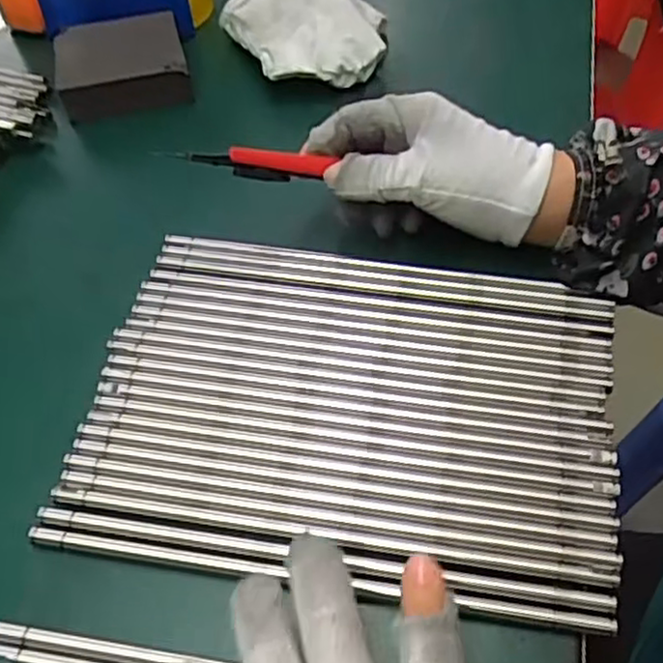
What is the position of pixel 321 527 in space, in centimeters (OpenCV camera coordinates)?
(-0.4, 8.4, 29.2)

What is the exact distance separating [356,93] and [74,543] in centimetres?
33.1

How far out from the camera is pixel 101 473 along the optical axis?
314 mm

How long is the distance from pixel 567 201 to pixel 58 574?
29.2 cm

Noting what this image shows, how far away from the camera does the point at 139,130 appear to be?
458 mm

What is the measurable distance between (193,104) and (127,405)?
9.05 inches

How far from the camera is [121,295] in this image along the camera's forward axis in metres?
0.378

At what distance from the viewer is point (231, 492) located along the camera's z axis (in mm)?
304

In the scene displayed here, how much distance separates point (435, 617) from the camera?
221mm

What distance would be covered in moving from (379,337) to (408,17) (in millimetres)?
303

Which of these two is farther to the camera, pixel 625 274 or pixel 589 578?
pixel 625 274

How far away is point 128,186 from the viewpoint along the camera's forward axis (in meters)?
0.430

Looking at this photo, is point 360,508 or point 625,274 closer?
point 360,508

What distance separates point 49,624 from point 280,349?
15.7 cm

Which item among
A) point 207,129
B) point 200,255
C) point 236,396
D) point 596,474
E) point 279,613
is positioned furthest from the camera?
point 207,129

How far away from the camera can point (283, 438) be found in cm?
31.8

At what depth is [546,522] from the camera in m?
0.285

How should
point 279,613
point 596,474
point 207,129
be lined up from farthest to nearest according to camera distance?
point 207,129 → point 596,474 → point 279,613

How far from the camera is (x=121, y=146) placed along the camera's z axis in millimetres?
454

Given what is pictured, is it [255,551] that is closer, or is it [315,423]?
[255,551]

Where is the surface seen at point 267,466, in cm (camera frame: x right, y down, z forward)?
(-2.9, 6.1, 31.1)

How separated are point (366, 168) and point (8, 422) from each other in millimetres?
210

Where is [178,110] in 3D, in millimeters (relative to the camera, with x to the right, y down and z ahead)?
(-98, -142, 466)
